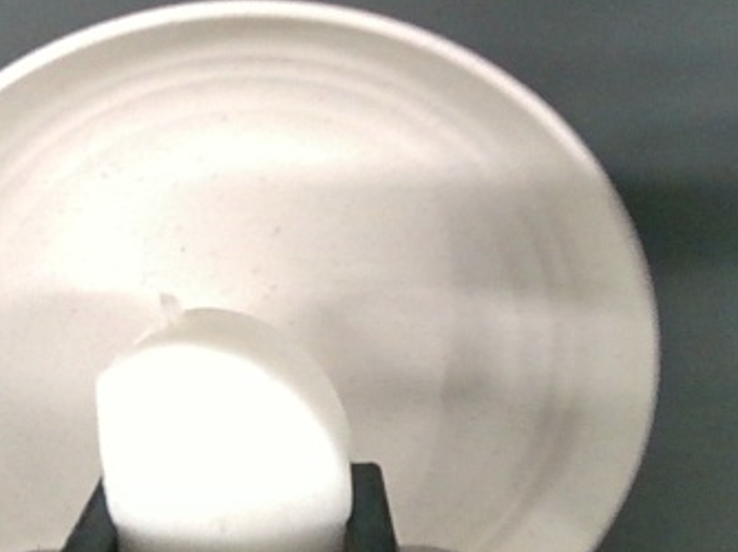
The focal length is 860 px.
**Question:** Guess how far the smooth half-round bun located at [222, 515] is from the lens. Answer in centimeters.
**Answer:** The camera is 13.6 cm from the smooth half-round bun located at [222, 515].

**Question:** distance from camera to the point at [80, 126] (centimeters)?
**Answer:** About 18.8 cm.

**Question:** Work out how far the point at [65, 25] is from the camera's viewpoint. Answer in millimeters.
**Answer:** Around 190 mm.

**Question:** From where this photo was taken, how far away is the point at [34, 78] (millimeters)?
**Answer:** It's 172 mm away.

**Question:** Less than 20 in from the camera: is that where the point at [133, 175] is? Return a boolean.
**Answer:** true

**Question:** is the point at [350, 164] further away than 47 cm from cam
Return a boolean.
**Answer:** false

